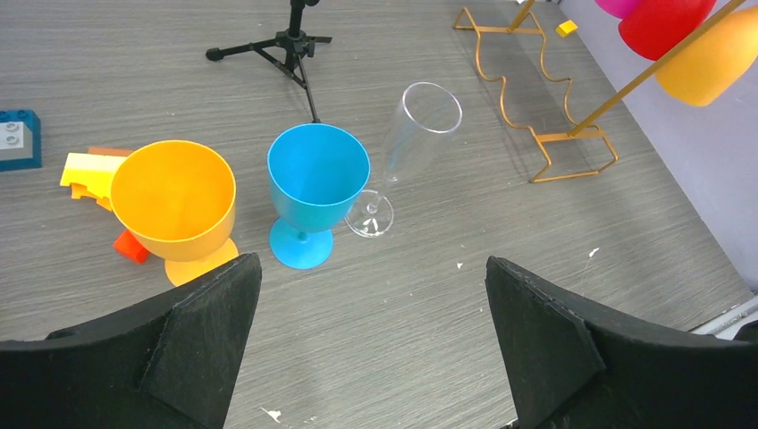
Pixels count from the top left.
[request] Robot self-check: advance 83 millimeters in gripper direction; still short of the blue cup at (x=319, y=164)?
(a) No (b) Yes
[reply] (b) Yes
[request] Left or right of the gripper: the blue cup?
(a) right (b) left
[reply] (b) left
